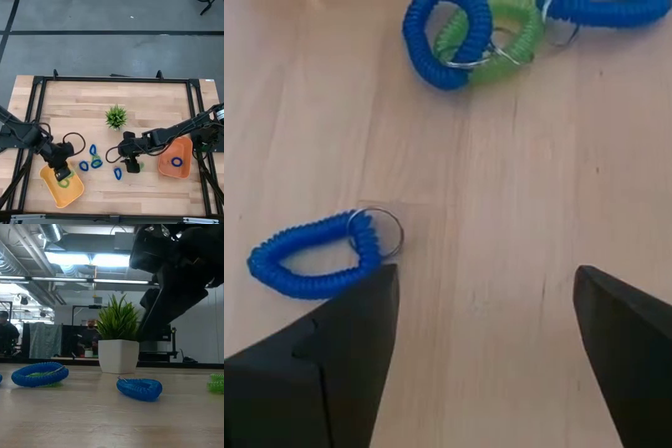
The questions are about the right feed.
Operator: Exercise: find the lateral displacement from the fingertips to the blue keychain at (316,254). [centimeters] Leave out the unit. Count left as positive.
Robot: 6.8
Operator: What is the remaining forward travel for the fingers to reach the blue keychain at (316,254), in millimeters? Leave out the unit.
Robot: 63
